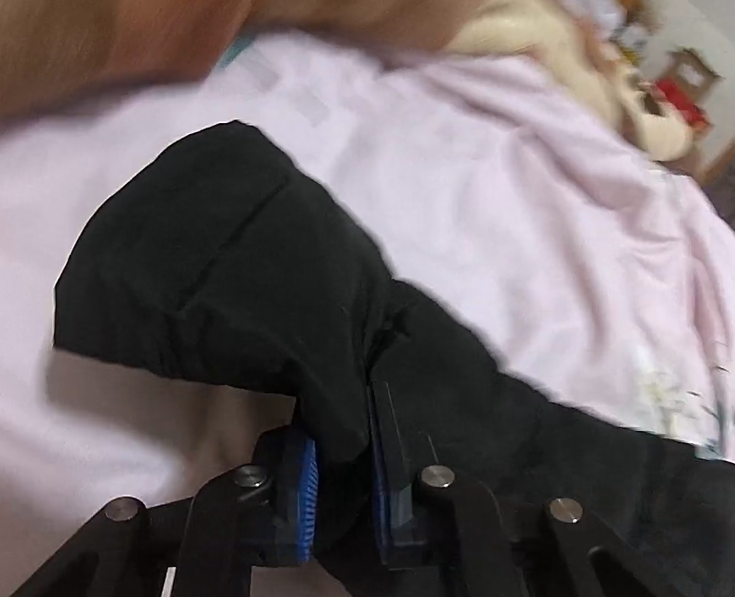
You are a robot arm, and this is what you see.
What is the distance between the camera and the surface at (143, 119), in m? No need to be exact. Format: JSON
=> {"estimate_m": 0.21}
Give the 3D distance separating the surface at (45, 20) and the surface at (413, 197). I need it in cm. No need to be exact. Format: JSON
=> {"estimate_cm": 25}
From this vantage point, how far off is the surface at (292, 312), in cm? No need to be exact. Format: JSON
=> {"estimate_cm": 11}
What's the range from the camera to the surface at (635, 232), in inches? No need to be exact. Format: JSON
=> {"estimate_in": 16}
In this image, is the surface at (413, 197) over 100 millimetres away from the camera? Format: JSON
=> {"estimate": true}
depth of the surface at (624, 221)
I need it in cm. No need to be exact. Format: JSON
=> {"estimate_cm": 41}
